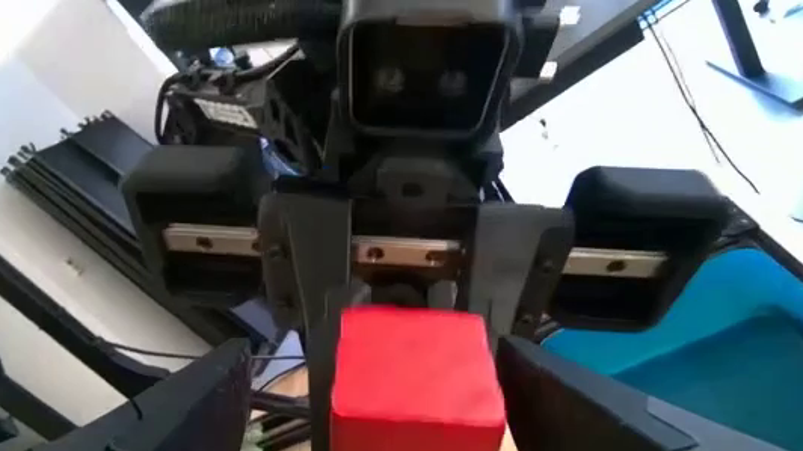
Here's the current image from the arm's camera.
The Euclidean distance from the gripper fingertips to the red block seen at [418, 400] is 0.019 m.
